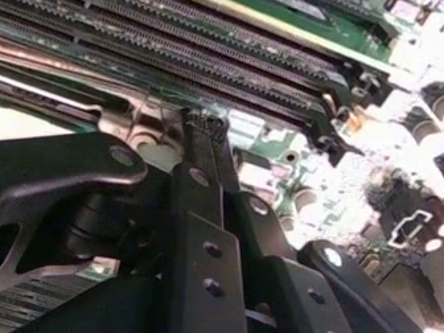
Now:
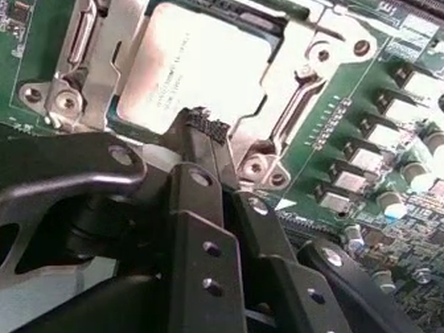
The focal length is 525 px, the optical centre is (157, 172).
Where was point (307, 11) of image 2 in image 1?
[126, 102]
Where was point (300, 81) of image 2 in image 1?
hidden
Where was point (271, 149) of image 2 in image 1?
hidden
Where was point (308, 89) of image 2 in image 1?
hidden
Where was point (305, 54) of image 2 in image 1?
hidden
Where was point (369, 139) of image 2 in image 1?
hidden
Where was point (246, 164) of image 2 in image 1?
hidden
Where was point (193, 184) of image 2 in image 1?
on the gripper
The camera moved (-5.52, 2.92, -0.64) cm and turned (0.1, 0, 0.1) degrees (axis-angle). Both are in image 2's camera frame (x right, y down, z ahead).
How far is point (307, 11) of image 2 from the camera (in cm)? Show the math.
In image 1: (126, 102)
Lens distortion: small
With the camera's turn undone = (126, 102) rotated by (-0.1, 0, -0.1) degrees = (126, 103)
Disparity in x = 126 - 307 = -181 px
Pixels from centre = 126 - 157 = -31 px
Depth = (focal length × move right - pixels from centre × move ahead) / disparity = (525 × (-5.52) - (-31) × (-0.64)) / (-181) = (-2898 - 19.84) / (-181) = -2917.84 / (-181) = 16.1 cm
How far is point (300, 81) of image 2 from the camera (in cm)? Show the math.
In image 1: hidden, so can't triangulate
Estimated depth ≈ 16.9 cm
